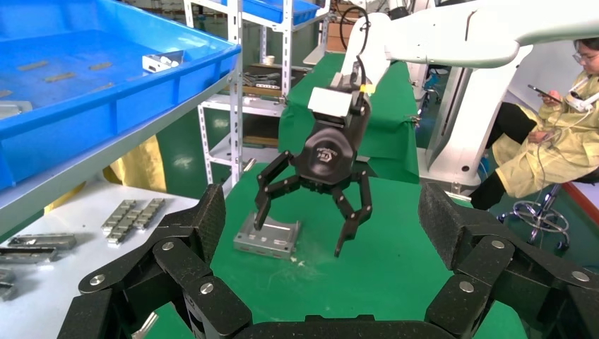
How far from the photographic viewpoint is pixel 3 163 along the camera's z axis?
0.20m

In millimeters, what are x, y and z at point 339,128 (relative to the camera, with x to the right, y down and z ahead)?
(47, -53, 368)

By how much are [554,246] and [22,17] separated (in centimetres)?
232.0

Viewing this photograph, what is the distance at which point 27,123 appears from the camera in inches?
8.12

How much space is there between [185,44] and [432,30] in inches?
15.30

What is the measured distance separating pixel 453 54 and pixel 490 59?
0.150 ft

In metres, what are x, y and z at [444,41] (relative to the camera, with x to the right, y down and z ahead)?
(0.196, -0.179, 0.414)

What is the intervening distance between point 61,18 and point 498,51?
0.66 meters

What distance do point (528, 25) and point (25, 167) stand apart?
0.54 metres

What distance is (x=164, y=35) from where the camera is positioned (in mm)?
523

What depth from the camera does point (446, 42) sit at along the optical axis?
1.357 ft

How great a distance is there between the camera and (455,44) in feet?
1.35

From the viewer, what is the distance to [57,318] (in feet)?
1.47

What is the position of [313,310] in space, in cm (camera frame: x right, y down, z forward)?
(2.0, 19.8, 44.1)

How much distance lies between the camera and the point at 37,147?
22.5 cm

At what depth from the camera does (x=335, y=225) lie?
0.60m

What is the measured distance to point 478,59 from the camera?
1.331 feet
